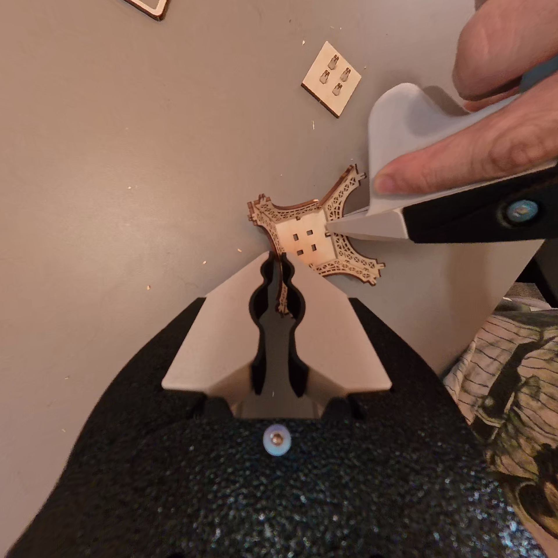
The camera is separated from the wooden model seen at (305,238) by 15.9 cm.
The camera sees the spot at pixel (303,192) at a depth of 16.1 cm.
The distance from the camera to the spot at pixel (85,482) is 4.7 cm.
The distance from the spot at pixel (366,78) to the wooden model seen at (305,238) is 12.2 cm.
Seen from the camera, of the spot at pixel (369,354) and the spot at pixel (273,185) the further one is the spot at pixel (273,185).
The estimated distance from the spot at pixel (303,192) to the spot at pixel (331,106) is 5.9 cm.
